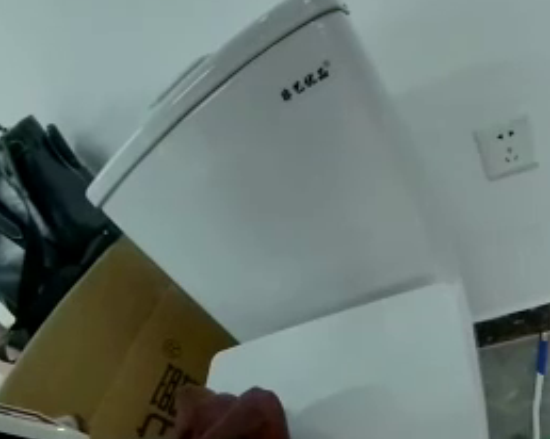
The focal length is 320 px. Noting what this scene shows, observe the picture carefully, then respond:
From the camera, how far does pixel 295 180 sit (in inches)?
12.85

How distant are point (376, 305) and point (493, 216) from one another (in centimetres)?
32.0

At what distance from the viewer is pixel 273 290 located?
1.333 ft

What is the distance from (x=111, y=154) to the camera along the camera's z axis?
0.636m

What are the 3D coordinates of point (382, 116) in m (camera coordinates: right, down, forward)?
(0.090, -0.094, 0.283)

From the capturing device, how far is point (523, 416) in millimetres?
409

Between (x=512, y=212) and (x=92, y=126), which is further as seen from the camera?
(x=92, y=126)

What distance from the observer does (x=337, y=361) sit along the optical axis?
0.298m

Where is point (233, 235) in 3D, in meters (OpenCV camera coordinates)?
(-0.048, 0.017, 0.382)

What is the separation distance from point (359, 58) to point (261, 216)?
0.178 metres

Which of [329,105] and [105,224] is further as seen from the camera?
[105,224]

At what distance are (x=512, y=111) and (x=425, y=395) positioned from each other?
0.425 meters

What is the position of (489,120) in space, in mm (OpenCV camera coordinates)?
(297, -165, 422)

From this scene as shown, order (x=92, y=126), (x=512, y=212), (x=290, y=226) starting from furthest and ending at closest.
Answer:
(x=92, y=126), (x=512, y=212), (x=290, y=226)

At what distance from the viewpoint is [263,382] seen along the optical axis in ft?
1.133

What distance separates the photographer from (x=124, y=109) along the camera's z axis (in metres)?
0.585

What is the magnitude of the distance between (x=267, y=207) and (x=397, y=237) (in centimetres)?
13.8

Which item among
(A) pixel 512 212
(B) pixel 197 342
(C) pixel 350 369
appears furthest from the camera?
(B) pixel 197 342

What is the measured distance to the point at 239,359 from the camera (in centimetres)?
40.6

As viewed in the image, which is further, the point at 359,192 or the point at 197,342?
the point at 197,342

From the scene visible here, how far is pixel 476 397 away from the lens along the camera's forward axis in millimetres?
186

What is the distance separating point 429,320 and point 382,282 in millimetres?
90

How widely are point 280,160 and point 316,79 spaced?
0.263 ft
